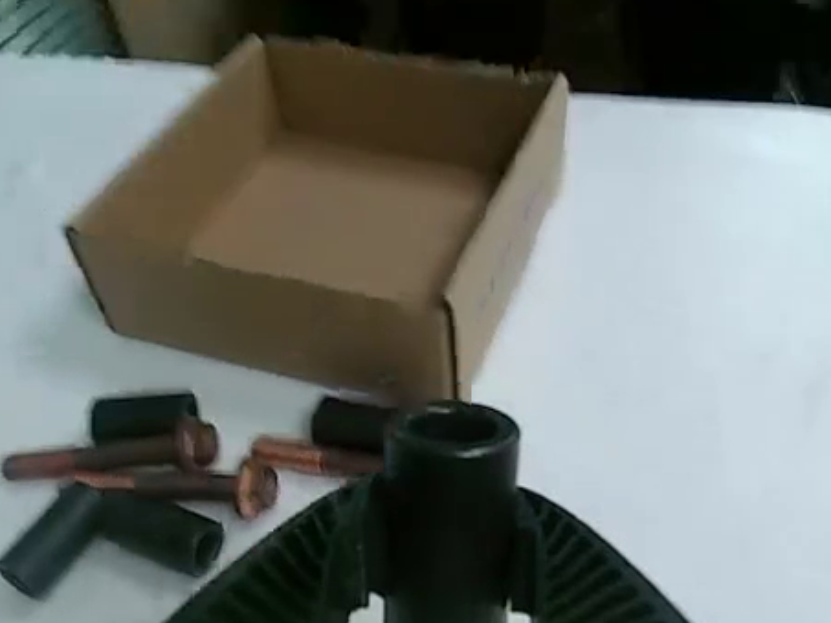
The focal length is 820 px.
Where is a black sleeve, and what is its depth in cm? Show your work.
Position in the image: (452, 453)
Edge pixels: (387, 536), (515, 543)
Apparent span = √((515 - 387)² + (543 - 536)²) = 128 px
Physical span ≈ 2.1 cm
Distance = focal length × physical span / apparent span = 820 × 2.1 / 128 = 13.5 cm
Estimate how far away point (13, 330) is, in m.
0.34
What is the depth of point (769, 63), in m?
0.83
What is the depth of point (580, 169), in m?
0.40
